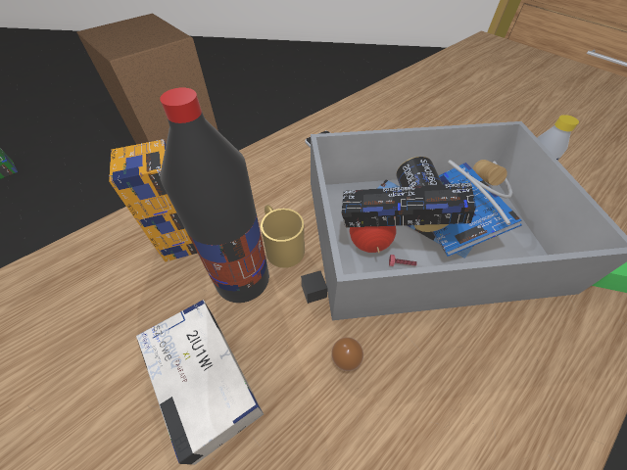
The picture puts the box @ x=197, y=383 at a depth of 36.0 cm.
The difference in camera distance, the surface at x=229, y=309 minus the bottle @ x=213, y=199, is 17.2 cm.
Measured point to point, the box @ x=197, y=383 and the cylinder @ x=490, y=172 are 54.5 cm apart.
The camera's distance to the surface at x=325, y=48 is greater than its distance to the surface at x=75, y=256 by 201.6 cm.
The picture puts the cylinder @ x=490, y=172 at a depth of 52.7 cm.
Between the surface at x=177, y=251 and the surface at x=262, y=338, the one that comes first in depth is the surface at x=262, y=338.
